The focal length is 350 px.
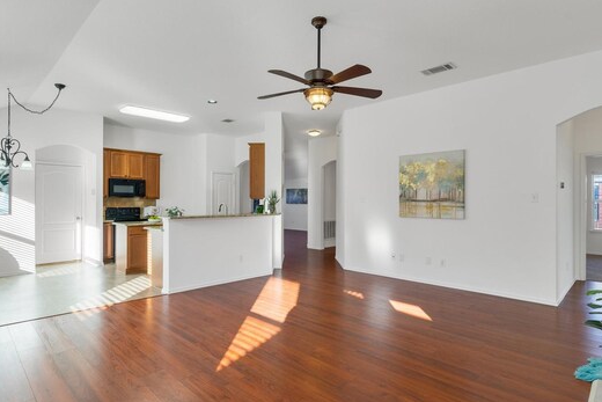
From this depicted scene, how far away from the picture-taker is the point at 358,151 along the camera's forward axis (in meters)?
6.48

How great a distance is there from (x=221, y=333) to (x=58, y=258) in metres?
5.50

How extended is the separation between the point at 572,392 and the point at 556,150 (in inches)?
121

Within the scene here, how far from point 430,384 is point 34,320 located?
4.04m

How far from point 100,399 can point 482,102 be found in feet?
17.9

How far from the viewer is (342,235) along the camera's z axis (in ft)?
23.1

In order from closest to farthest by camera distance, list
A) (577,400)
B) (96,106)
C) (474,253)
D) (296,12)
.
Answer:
(577,400) → (296,12) → (474,253) → (96,106)

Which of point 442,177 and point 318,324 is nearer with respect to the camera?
point 318,324

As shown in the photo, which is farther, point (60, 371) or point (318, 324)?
point (318, 324)

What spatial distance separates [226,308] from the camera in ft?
13.9

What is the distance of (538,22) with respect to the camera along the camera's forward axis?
3.49 m

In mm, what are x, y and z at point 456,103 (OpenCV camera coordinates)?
(2292, -1429, 5237)

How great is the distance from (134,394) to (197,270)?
9.64 feet

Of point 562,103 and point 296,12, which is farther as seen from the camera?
point 562,103

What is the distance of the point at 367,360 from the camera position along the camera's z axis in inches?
114

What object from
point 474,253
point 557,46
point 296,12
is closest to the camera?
point 296,12

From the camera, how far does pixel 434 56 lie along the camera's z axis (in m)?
4.24

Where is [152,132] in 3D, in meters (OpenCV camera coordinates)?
(-3.51, -1.60, 8.18)

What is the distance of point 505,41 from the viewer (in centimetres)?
388

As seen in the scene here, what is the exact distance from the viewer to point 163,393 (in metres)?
2.36

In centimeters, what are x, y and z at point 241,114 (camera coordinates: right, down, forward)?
(-117, -169, 686)

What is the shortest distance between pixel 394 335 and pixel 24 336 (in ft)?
11.8

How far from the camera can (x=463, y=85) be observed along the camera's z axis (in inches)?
203
